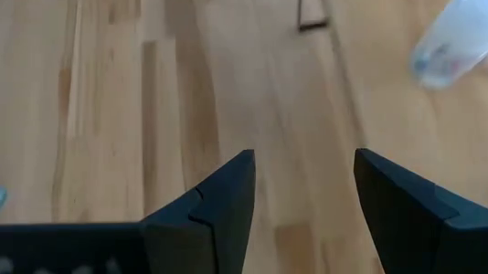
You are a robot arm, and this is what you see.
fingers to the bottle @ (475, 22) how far about 10.7 cm
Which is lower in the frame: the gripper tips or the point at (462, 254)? the point at (462, 254)
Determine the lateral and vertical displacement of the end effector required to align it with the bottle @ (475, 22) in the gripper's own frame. right 8.3 cm, then up 4.6 cm
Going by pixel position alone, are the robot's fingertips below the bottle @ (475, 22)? yes
